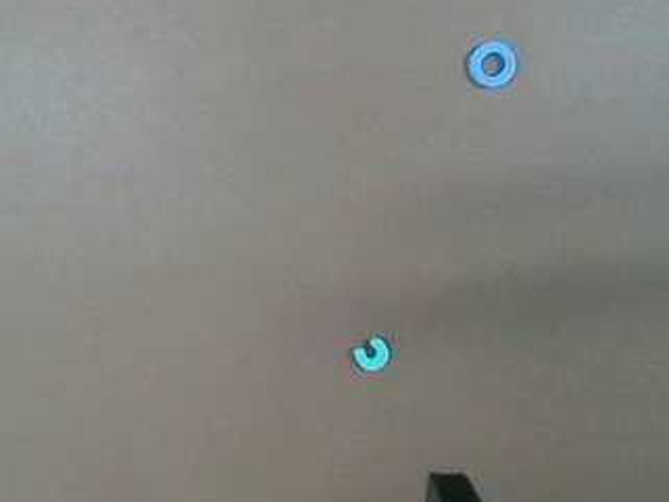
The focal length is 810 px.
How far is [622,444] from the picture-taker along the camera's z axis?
66.1cm

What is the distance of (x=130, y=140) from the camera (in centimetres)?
59.3

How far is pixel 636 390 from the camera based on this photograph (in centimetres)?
65.6

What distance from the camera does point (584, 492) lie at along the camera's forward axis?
66.3cm

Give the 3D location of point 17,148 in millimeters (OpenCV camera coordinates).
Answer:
(-240, -77, 586)

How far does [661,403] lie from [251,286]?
0.329 metres

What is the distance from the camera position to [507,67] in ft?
2.001

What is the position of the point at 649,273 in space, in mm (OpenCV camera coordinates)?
(237, 16, 645)

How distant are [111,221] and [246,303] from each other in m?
0.120

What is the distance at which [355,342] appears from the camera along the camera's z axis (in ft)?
2.067

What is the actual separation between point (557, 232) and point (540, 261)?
0.083 feet

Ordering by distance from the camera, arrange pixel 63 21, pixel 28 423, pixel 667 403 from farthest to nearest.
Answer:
pixel 667 403, pixel 28 423, pixel 63 21

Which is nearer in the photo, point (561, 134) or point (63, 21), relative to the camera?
point (63, 21)

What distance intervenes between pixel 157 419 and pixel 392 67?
1.062ft

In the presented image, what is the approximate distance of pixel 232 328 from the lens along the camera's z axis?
2.033ft

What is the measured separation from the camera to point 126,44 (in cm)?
58.4

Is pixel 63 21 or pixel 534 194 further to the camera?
pixel 534 194

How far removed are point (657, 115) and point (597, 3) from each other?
0.314 ft

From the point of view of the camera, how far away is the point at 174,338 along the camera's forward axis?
2.023 ft

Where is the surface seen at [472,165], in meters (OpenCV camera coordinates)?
(0.102, -0.065, 0.620)

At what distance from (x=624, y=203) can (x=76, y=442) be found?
0.459 m

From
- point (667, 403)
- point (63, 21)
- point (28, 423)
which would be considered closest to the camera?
point (63, 21)

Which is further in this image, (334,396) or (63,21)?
(334,396)
